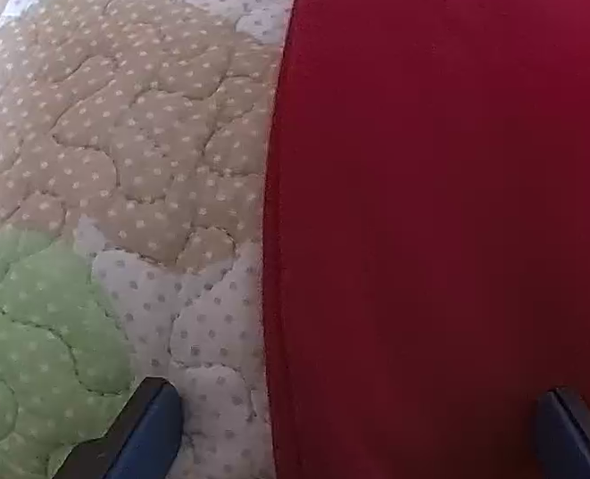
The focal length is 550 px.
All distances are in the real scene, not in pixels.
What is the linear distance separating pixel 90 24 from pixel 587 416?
0.171m

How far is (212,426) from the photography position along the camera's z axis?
0.111 m

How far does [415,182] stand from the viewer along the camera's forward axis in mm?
127

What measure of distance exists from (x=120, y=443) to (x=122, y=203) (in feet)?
0.202

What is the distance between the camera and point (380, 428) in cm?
10.2

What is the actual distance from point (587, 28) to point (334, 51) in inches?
3.65

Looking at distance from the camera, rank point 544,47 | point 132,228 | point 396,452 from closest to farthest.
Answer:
1. point 396,452
2. point 132,228
3. point 544,47

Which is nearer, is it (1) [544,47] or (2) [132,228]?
(2) [132,228]

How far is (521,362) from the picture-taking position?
11.0 centimetres

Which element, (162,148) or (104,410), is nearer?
(104,410)

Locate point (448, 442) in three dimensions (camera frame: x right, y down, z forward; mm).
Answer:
(30, 41, 102)

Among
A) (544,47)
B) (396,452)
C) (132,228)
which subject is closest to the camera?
(396,452)

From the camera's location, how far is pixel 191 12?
16.2 centimetres

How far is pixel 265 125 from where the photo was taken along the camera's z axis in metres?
0.145

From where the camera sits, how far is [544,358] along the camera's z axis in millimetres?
110

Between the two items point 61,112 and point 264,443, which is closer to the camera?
point 264,443

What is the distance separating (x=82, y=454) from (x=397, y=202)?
0.085 m

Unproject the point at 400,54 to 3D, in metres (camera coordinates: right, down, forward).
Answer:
(0.029, -0.052, 0.147)

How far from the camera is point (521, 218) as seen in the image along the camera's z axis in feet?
0.410

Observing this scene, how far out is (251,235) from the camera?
130 millimetres

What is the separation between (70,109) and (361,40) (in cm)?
8.4

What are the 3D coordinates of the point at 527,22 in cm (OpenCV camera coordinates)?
(7.5, -7.3, 16.0)

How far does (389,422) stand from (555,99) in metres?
0.104
